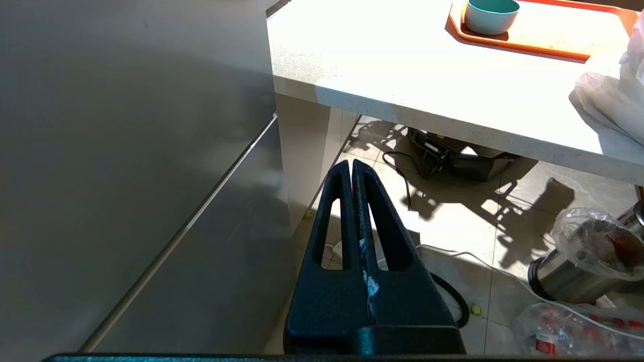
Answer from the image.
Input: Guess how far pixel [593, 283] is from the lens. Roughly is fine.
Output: Approx. 100cm.
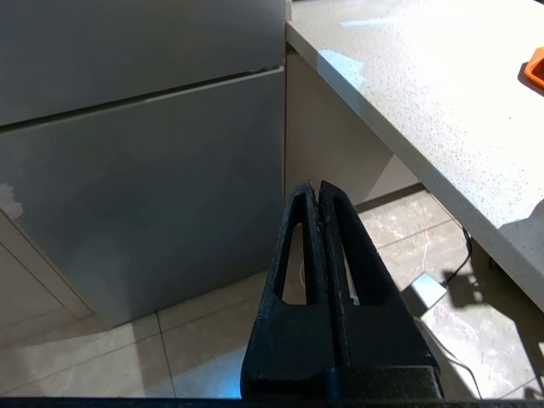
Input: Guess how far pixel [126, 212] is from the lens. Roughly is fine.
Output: Approx. 85cm.
